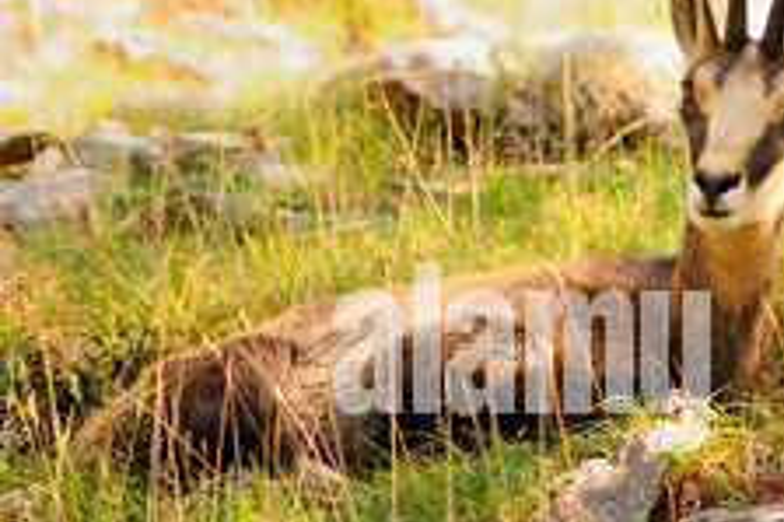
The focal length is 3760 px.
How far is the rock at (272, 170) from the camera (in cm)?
1516.4
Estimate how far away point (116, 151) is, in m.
15.55
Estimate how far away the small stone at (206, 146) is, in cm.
1560.9
